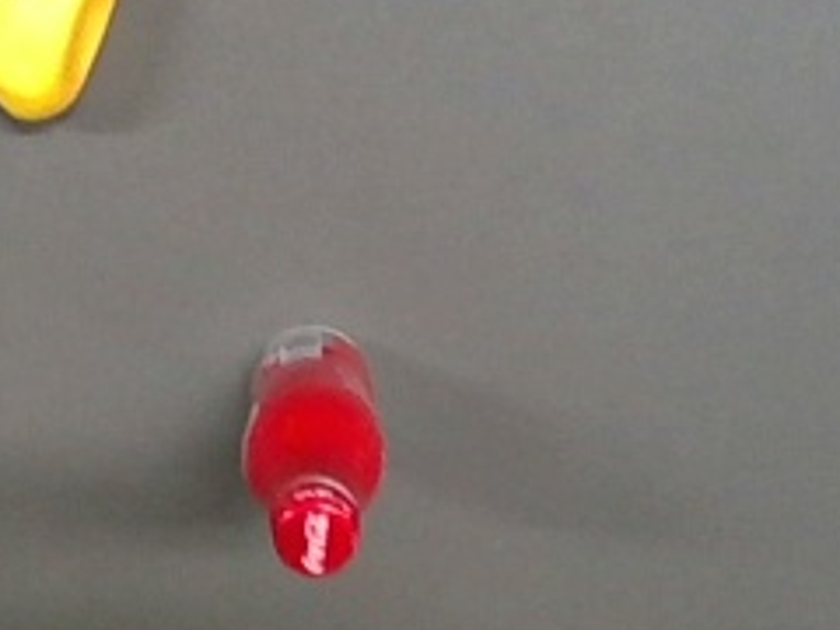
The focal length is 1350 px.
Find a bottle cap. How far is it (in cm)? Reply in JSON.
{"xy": [316, 519], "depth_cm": 41.7}
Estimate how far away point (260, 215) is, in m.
0.577
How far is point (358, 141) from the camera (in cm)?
56.8
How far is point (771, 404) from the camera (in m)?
0.595
